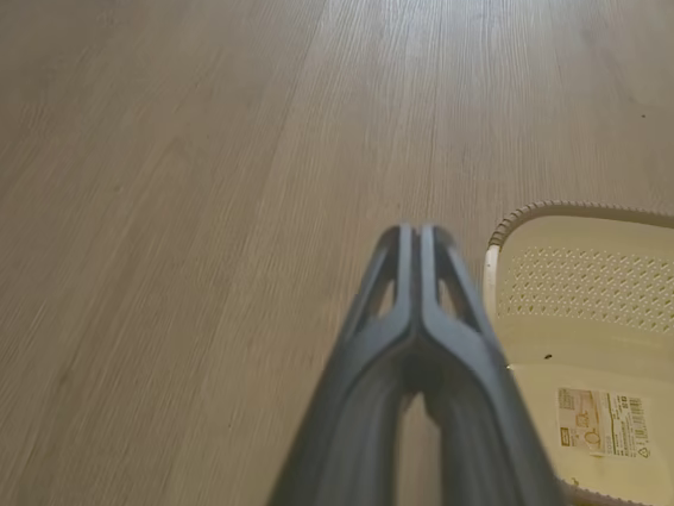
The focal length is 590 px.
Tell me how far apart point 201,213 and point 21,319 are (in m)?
0.186

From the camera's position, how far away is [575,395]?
527mm

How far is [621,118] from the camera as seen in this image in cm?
75.5

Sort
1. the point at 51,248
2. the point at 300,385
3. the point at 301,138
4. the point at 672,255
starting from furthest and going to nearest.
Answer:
the point at 301,138
the point at 51,248
the point at 300,385
the point at 672,255

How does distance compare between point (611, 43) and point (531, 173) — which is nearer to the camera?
point (531, 173)

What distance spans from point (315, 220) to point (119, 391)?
0.242m

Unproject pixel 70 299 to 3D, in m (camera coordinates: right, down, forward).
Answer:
(-0.248, 0.041, 0.602)

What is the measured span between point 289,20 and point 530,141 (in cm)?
40.5

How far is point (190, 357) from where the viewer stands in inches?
22.26

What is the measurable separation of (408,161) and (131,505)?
0.436 metres

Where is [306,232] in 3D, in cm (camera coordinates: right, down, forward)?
(-3.3, -2.2, 64.3)

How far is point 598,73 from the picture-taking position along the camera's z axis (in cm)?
81.1

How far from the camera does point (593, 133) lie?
737 millimetres

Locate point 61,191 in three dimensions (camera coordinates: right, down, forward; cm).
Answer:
(-29.4, -6.9, 67.5)

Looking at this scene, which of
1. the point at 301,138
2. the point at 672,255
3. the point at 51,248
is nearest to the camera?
the point at 672,255

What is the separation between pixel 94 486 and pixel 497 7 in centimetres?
83.7

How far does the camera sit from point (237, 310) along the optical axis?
1.942 ft

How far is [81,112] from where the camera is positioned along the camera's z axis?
744 mm

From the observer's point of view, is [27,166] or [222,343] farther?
[27,166]

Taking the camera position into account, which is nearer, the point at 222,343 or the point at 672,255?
the point at 672,255

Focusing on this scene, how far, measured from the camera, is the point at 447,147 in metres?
0.717

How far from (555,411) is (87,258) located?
0.473 metres

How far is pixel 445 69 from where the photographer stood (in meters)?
0.808
